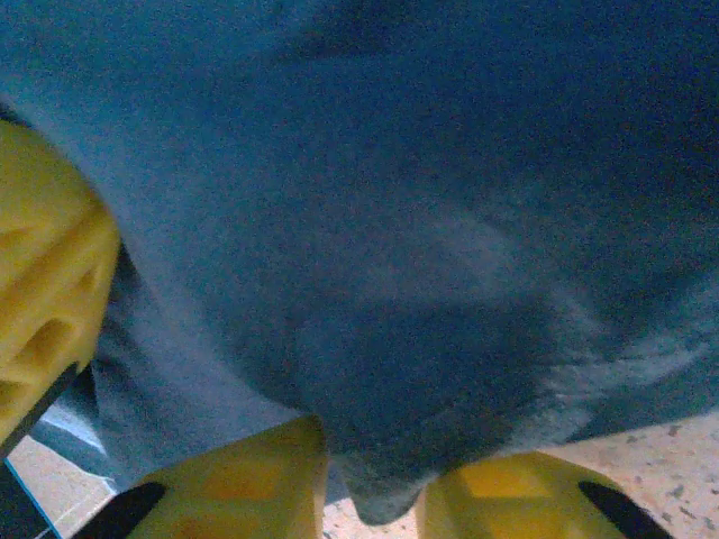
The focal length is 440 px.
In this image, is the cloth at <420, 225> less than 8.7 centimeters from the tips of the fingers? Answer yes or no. yes
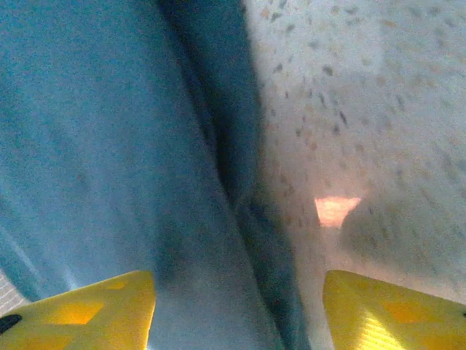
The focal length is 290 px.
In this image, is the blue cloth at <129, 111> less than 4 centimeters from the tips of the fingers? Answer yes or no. no
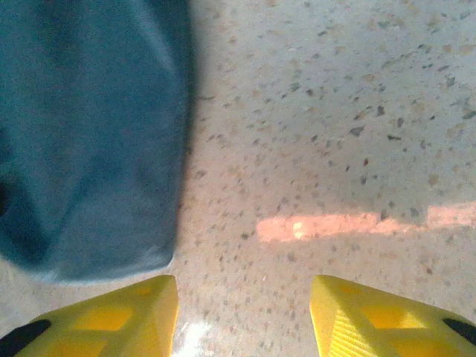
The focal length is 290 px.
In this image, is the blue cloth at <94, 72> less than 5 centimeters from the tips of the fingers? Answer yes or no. no
